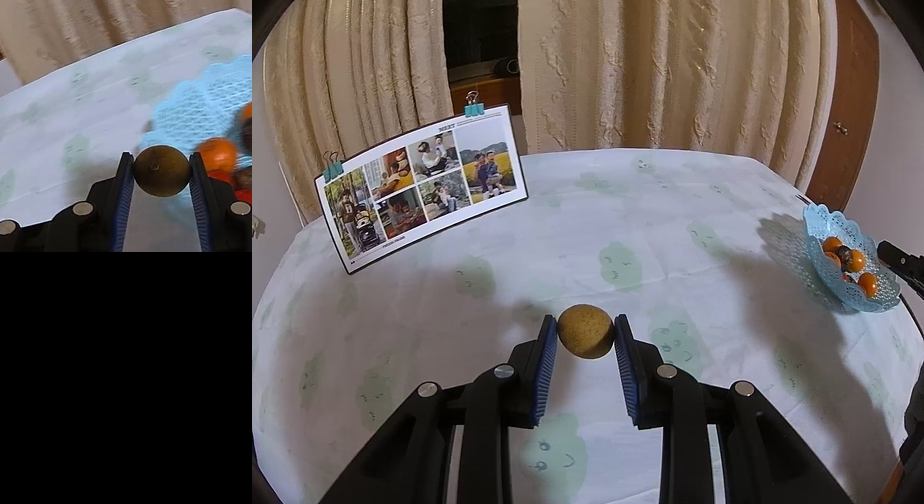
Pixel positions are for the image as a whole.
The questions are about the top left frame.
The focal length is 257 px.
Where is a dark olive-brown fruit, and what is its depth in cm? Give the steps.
Location: (162, 172)
Endpoints: (161, 145), (161, 197)
Apparent size = 197 − 145 = 52 px
True size ≈ 2.4 cm
Depth = focal length × true size / apparent size = 257 × 2.4 / 52 = 11.9 cm
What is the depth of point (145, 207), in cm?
22.3
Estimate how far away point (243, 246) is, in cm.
6.3
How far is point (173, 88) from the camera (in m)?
0.370
